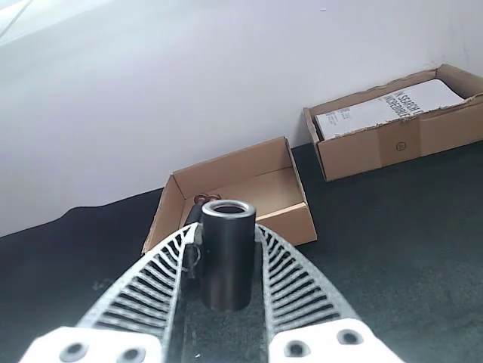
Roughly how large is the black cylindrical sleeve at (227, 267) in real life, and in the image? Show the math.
Physical span ≈ 4.0 cm
Edge pixels: (226, 311), (229, 200)
Span in pixels = √((229 - 226)² + (311 - 200)²) = 111 px
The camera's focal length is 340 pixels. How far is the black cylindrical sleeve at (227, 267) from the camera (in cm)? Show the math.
Distance = focal length · physical span / span in pixels = 340 · 4.0 / 111 = 12.3 cm
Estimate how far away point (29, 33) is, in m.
0.41
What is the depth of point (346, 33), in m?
0.41
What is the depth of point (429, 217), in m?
0.29
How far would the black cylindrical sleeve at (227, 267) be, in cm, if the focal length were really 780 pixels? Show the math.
Distance = focal length · physical span / span in pixels = 780 · 4.0 / 111 = 28.1 cm
